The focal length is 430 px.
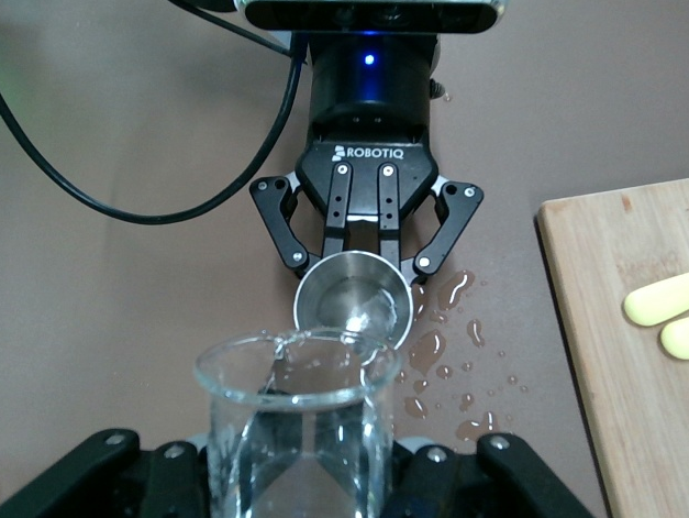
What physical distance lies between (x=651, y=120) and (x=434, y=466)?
1.092 feet

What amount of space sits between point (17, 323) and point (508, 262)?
1.344ft

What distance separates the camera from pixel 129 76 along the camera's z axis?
0.437 m

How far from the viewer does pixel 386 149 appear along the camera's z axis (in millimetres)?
230

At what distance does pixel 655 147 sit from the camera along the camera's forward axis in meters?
0.306

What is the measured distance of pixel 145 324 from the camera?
0.343 metres

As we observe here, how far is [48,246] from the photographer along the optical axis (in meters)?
0.387

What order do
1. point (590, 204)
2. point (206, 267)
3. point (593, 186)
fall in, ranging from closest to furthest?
point (590, 204) < point (593, 186) < point (206, 267)

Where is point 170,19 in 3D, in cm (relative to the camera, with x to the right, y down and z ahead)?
(-18.6, -25.6, 45.1)

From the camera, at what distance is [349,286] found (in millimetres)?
208

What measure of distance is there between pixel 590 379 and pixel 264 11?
0.264 m

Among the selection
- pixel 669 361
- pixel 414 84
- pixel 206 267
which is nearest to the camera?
pixel 414 84

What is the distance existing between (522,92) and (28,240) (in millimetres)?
458

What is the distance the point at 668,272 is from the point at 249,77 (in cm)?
37.1

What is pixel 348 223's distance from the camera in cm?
21.9

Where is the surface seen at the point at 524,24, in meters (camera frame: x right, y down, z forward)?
(0.155, -0.202, 0.362)

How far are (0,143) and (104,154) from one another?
5.25 inches

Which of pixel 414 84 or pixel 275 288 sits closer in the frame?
pixel 414 84

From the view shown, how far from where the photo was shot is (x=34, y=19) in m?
0.497

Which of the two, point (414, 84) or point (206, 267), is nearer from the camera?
point (414, 84)

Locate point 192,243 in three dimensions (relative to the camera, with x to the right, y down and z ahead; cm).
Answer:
(-12.8, -1.3, 35.8)

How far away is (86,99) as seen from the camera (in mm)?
439

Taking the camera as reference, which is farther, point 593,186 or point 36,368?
point 36,368
